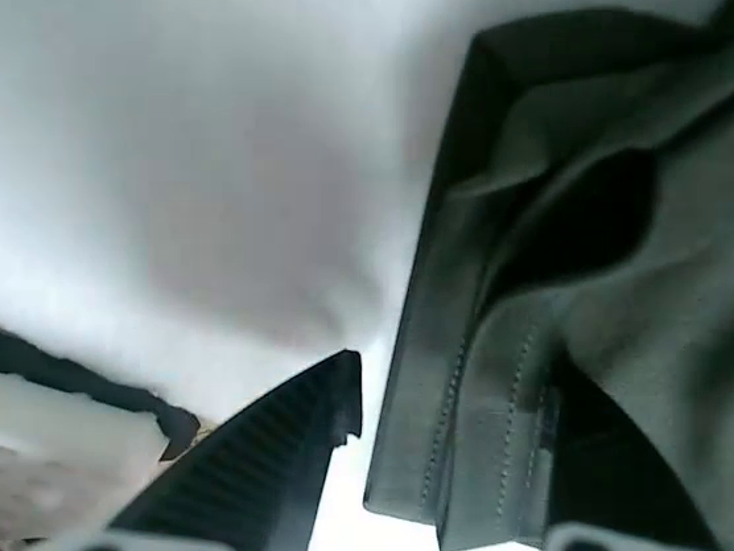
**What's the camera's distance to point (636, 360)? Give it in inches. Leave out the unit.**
4.9

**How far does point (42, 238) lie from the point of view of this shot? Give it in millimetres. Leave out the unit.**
124

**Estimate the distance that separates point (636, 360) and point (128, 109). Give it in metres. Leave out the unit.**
0.111

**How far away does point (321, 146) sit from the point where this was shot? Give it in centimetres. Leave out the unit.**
10.7

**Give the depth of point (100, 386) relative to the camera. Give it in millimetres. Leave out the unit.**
141

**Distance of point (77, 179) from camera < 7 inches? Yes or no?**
Yes.

